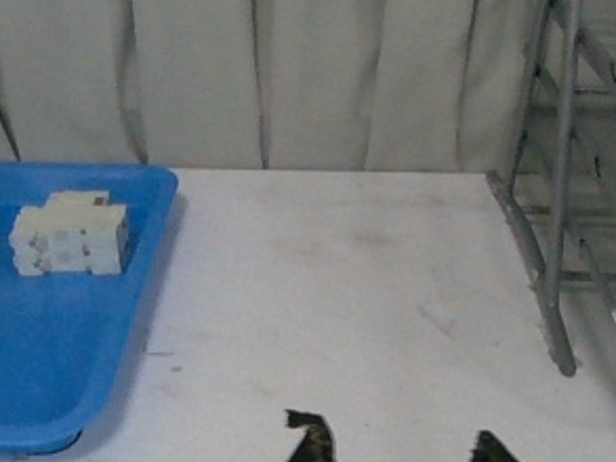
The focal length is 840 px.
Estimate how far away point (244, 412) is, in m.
0.50
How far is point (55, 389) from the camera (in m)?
0.51
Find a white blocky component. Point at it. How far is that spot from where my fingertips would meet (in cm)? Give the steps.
Where the fingertips would meet: at (386, 428), depth ≈ 10.2 cm
White blocky component: at (76, 229), depth ≈ 60.4 cm
Ahead = object depth - fingertip depth = 60.4 - 10.2 = 50.2 cm
Right of the fingertips ≈ -17.9 cm
Down from the fingertips ≈ -3.7 cm
Total distance = sqrt(ahead^2 + right^2 + down^2) = sqrt(50.2^2 + (-17.9)^2 + (-3.7)^2) = 53.4 cm
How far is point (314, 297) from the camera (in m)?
0.61
